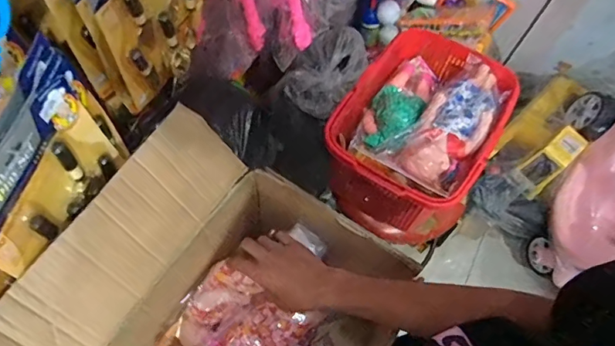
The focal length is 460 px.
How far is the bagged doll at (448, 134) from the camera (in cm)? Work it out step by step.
Edges: (492, 70), (395, 171)
Real span ≈ 28.8 cm
Span in the image = √((492 − 395)² + (171 − 70)²) = 140 px
Distance = focal length × real span / span in the image = 460 × 28.8 / 140 = 94.6 cm
